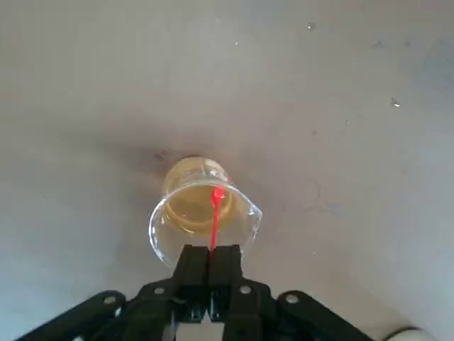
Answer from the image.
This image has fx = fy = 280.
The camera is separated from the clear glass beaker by 27.4 cm.
